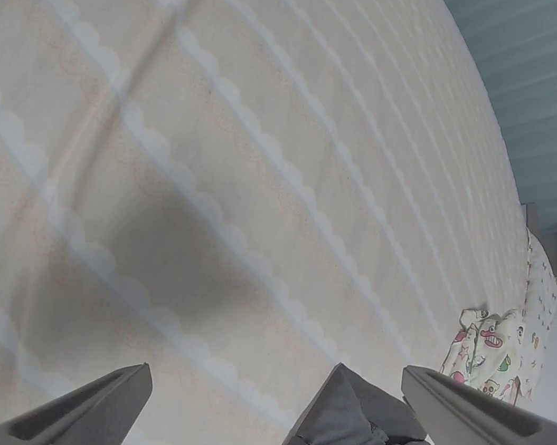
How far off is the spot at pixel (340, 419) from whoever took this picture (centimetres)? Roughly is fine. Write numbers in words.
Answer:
twenty-two centimetres
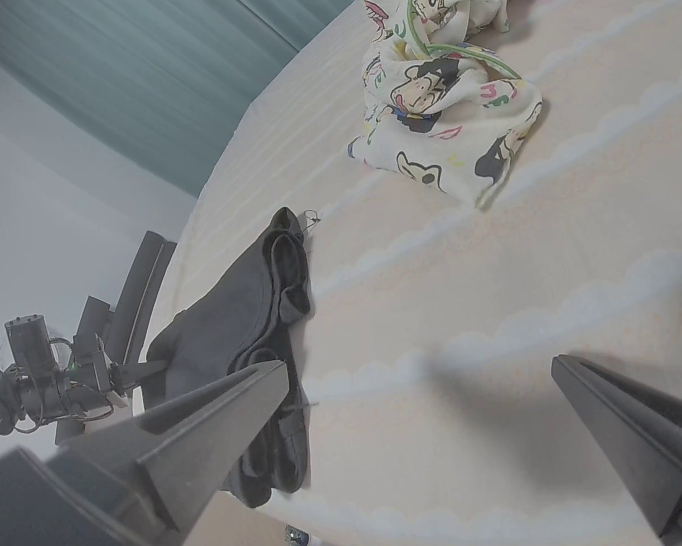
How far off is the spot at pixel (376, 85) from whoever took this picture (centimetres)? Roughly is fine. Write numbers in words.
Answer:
eighteen centimetres
